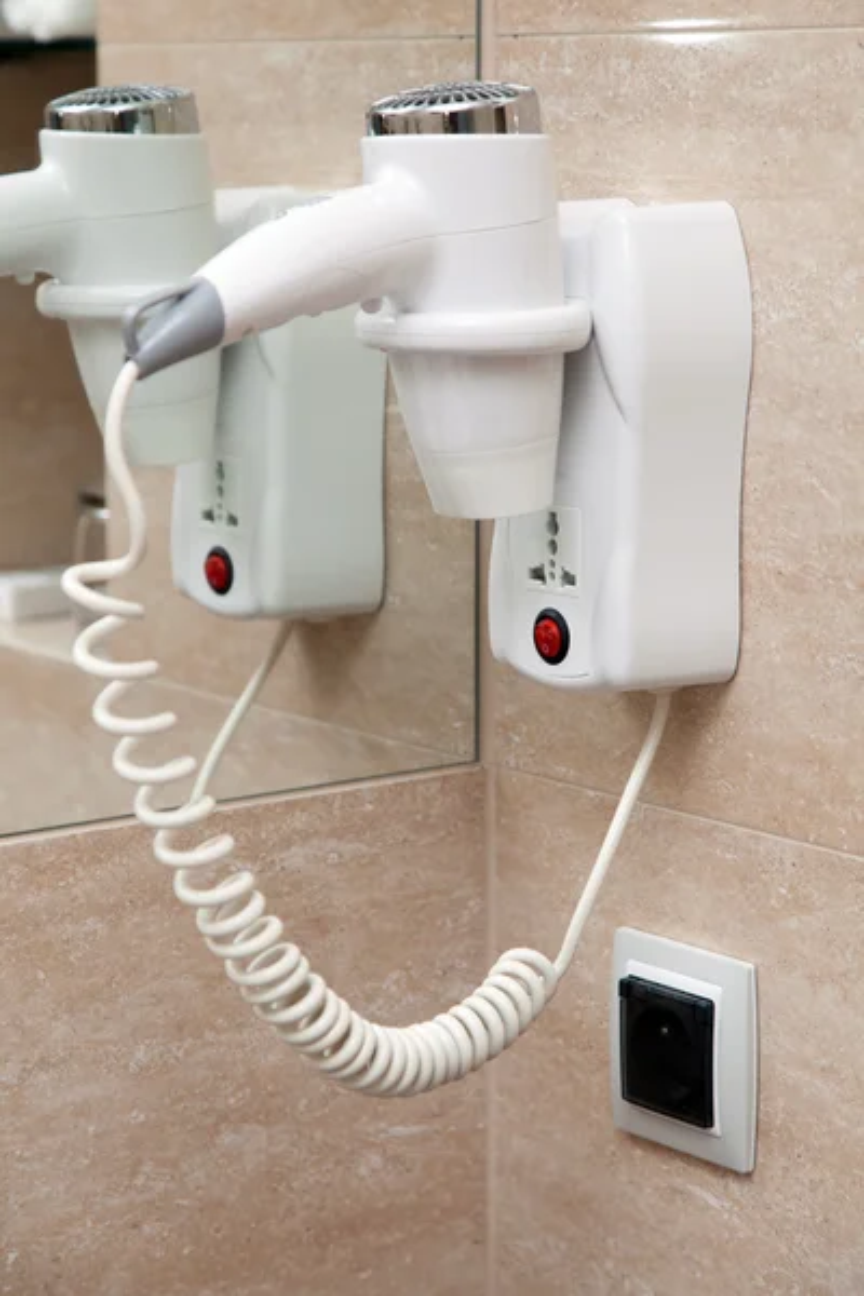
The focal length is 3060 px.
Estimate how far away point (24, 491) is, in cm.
121.7
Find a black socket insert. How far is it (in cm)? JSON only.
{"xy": [668, 1050], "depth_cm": 123.2}
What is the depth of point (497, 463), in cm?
112.8
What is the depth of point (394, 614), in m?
1.321
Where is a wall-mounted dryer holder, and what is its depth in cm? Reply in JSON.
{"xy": [638, 461], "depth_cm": 114.8}
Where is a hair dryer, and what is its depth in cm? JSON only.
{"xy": [422, 290], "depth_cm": 110.8}
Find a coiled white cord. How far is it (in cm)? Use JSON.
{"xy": [238, 895], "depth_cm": 109.9}
